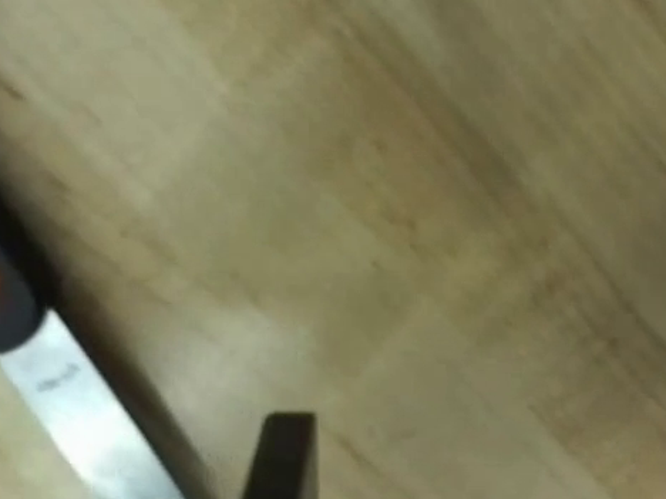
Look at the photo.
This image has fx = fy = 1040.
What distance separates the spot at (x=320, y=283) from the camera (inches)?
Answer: roughly 7.1in
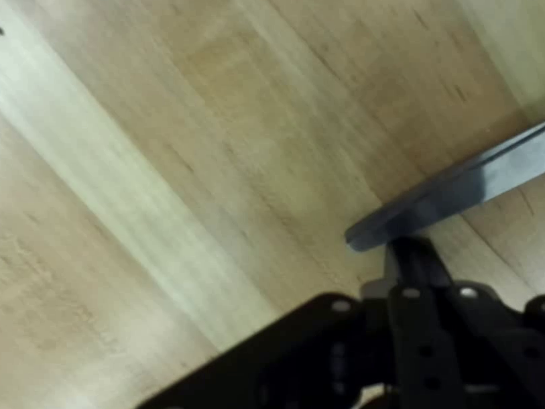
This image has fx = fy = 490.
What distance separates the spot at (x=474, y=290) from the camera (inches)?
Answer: roughly 4.8in
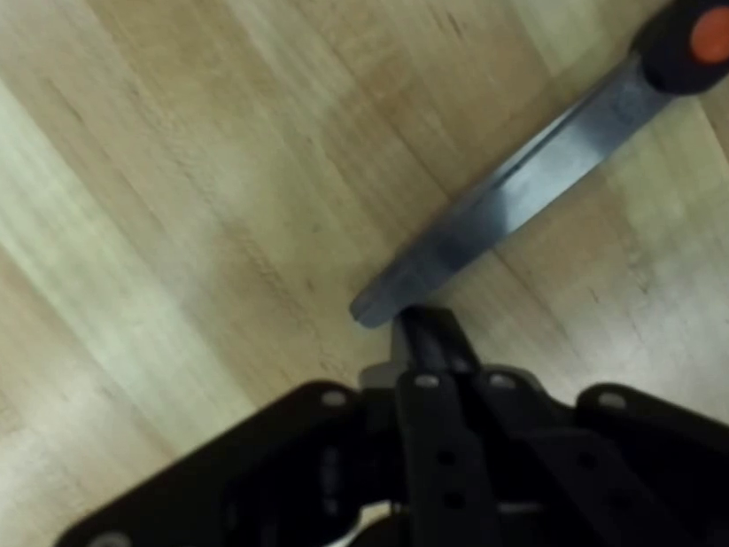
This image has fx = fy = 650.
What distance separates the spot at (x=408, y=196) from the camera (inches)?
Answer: roughly 6.3in
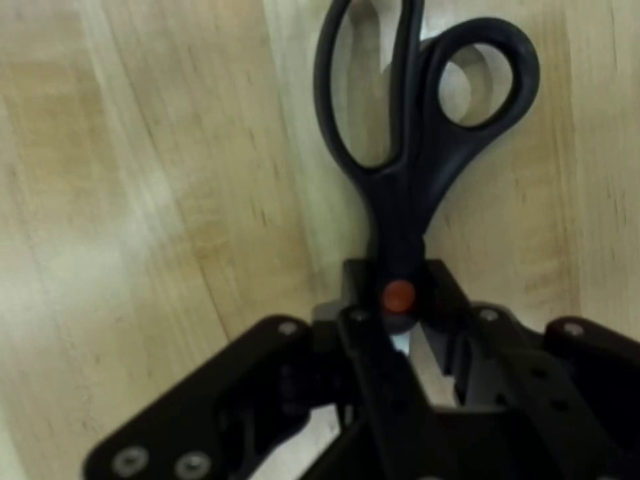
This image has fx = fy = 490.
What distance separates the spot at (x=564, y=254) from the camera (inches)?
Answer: roughly 7.6in
